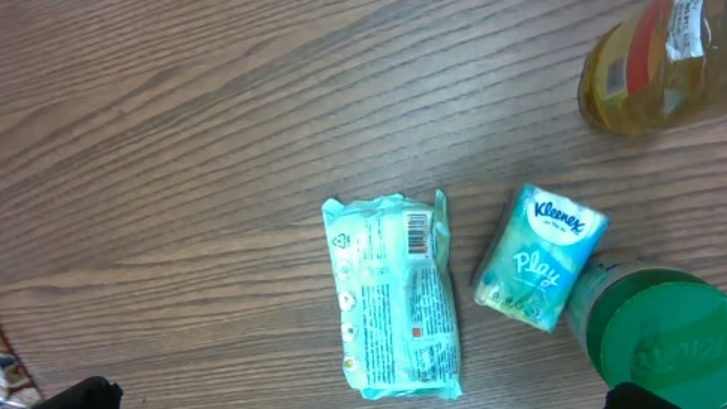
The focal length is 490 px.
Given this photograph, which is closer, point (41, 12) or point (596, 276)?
point (596, 276)

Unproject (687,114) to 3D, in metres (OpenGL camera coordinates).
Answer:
(0.134, 0.037, -0.199)

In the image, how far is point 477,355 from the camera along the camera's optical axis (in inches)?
12.10

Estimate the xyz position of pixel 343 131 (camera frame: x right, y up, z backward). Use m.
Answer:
(-0.013, 0.046, -0.313)

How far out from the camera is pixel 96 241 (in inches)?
13.89

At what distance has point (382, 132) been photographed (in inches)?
12.13

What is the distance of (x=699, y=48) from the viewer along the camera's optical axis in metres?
0.158

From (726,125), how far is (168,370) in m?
0.394

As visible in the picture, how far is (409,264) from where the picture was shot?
0.288 m

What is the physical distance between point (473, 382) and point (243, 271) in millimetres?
171

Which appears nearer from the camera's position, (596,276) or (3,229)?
(596,276)

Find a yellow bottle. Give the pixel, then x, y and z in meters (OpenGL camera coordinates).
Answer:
[669, 50], at (0.108, 0.054, -0.170)

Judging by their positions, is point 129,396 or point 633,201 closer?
point 633,201

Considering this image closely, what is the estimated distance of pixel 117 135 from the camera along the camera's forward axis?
1.124 feet

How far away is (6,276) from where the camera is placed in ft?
1.213

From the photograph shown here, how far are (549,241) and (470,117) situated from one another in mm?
88

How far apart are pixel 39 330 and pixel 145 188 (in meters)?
0.146

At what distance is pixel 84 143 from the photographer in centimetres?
34.8
